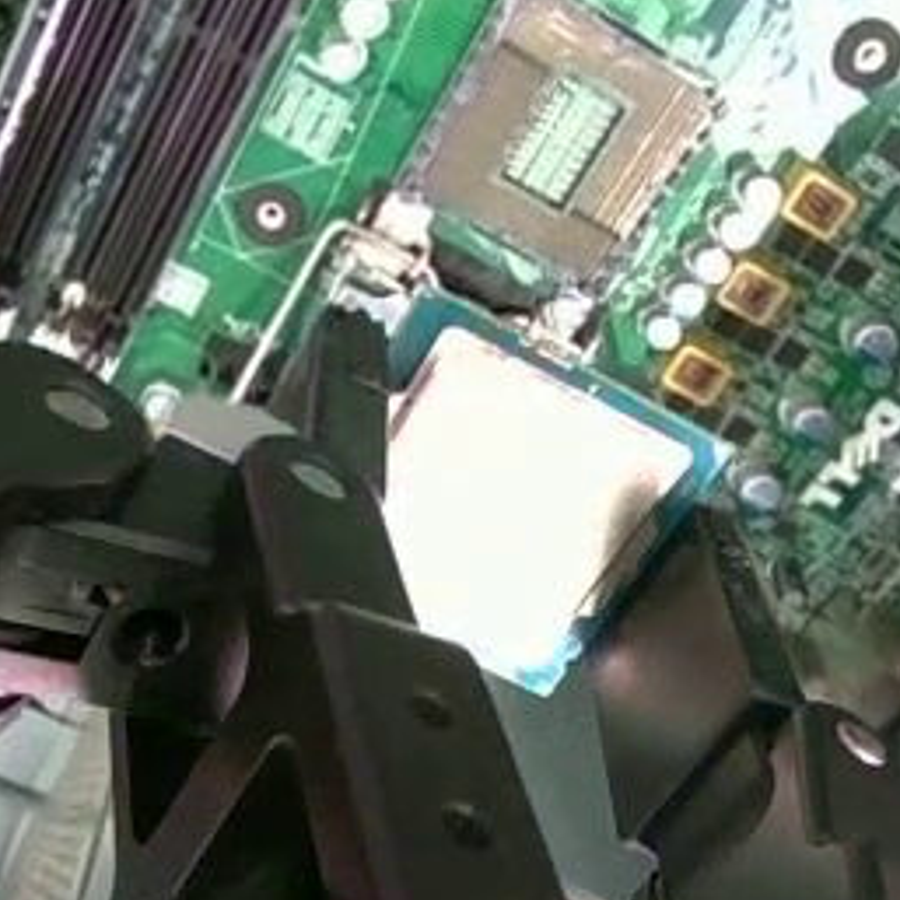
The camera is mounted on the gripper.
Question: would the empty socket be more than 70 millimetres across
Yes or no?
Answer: no

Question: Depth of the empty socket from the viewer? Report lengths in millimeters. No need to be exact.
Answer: 235 millimetres

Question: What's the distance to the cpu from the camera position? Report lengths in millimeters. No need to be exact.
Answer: 148 millimetres

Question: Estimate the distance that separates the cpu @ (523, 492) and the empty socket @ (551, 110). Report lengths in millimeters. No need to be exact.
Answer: 113 millimetres

